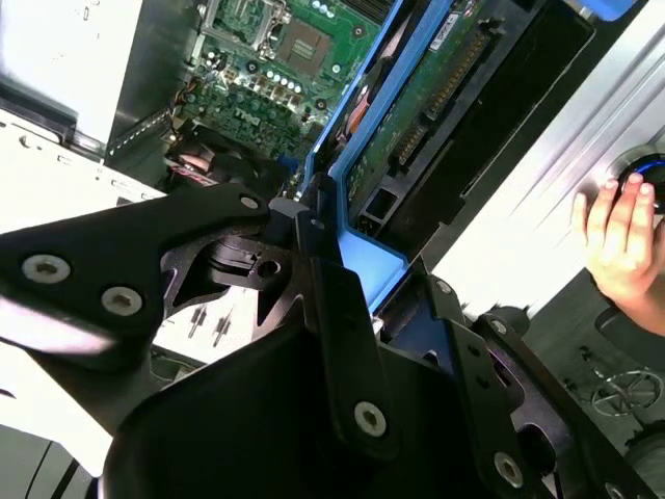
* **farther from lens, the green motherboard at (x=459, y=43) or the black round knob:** the black round knob
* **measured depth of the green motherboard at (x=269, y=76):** 15.5 in
